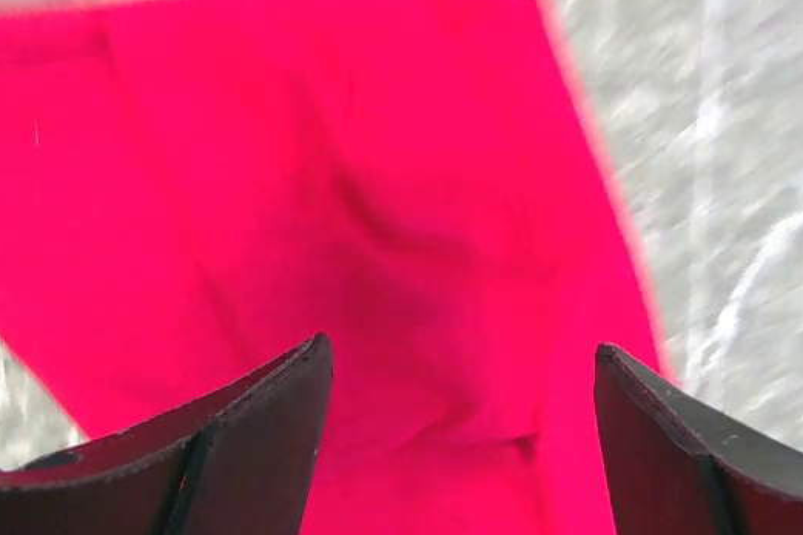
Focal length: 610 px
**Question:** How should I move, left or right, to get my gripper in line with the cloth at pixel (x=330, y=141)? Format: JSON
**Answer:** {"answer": "left"}

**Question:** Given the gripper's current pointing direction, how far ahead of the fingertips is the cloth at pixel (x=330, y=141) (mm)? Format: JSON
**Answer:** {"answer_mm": 107}

